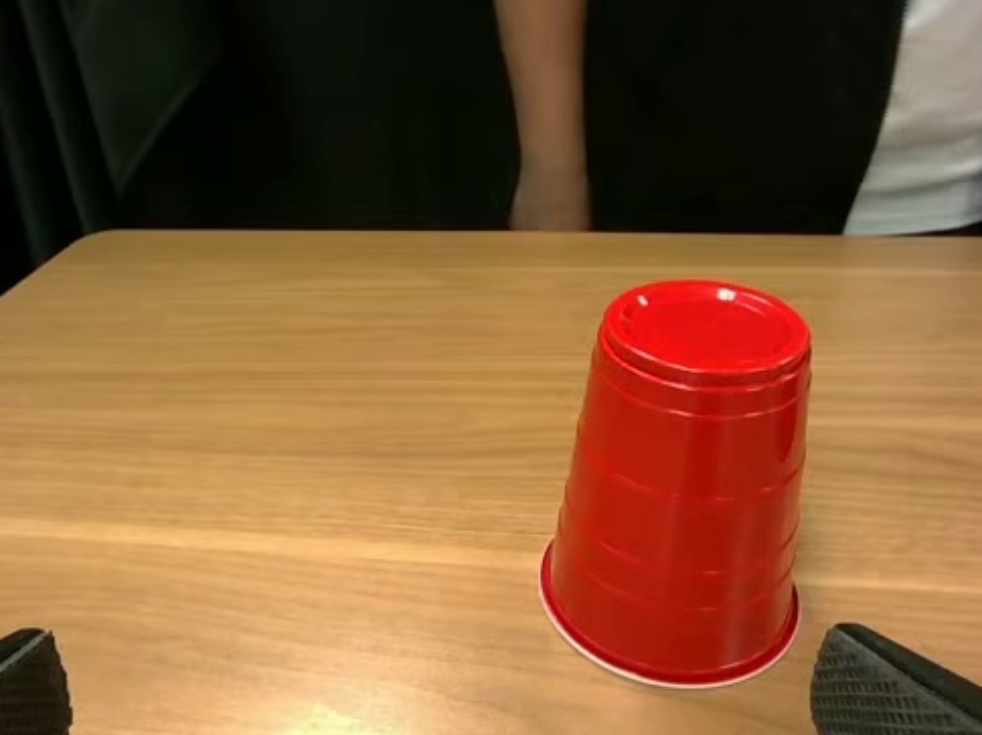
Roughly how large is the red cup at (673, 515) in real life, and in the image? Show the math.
True size ≈ 13.3 cm
Endpoints: (666, 683), (684, 282)
Size in pixels = √((684 - 666)² + (683 - 282)²) = 401 px
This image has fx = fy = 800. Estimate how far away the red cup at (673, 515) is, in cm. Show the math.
Depth = focal length · true size / size in pixels = 800 · 13.3 / 401 = 26.5 cm
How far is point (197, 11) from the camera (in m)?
0.607
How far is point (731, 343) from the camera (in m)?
0.232
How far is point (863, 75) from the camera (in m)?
0.557
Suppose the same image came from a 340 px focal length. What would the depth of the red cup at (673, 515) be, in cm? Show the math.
Depth = focal length · true size / size in pixels = 340 · 13.3 / 401 = 11.3 cm
